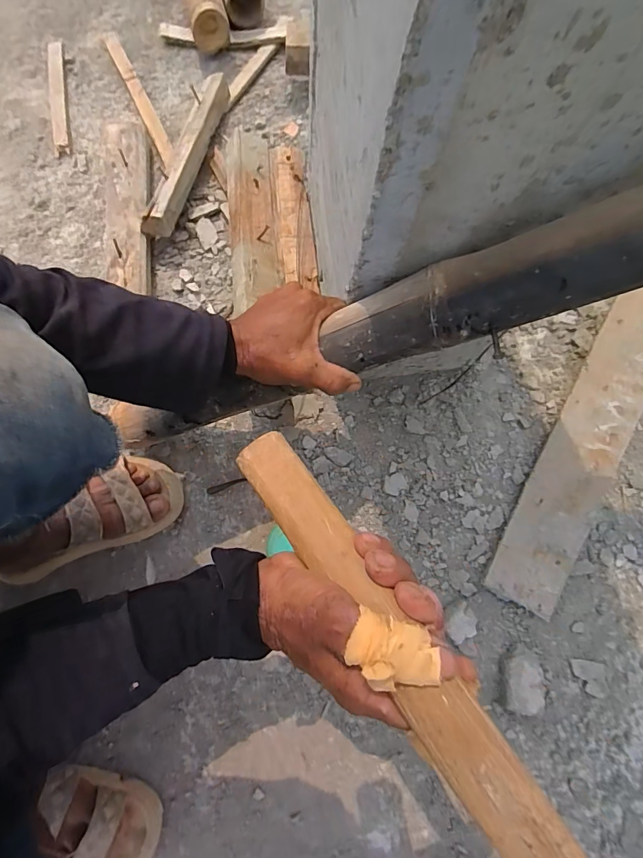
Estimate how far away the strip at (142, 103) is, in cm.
69.4
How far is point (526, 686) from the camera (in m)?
0.48
